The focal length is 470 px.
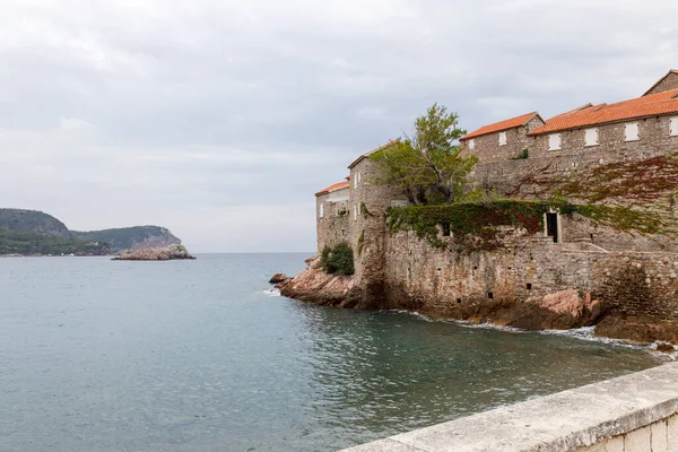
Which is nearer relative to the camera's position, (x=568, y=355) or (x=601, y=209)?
(x=568, y=355)

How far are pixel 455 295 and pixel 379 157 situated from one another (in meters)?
12.7

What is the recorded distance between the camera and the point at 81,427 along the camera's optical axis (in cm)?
1425

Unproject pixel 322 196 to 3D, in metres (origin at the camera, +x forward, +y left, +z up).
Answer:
(56.06, 1.94, 3.54)

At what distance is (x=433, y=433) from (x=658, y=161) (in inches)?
1647

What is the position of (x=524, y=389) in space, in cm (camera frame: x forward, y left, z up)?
(1586, -622, -546)

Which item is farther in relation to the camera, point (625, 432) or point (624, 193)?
point (624, 193)

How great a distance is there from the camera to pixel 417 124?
3984cm

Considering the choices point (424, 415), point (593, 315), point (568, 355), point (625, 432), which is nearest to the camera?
point (625, 432)

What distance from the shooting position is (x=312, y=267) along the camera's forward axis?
49594mm

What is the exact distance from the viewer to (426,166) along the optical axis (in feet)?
123

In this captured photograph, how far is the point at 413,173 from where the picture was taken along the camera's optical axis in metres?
36.9

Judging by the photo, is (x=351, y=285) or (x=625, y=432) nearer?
(x=625, y=432)

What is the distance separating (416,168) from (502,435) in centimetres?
3403

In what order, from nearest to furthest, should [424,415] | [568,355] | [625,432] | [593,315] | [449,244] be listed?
[625,432]
[424,415]
[568,355]
[593,315]
[449,244]

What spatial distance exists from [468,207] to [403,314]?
871 cm

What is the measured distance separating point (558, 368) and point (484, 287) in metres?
11.9

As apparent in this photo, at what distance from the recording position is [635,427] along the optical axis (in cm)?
354

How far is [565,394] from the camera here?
4.14m

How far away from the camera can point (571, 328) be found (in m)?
25.3

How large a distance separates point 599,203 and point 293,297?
27878 mm

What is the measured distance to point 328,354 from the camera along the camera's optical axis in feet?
74.0

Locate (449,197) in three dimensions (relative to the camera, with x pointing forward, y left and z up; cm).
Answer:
(3791, -881, 231)
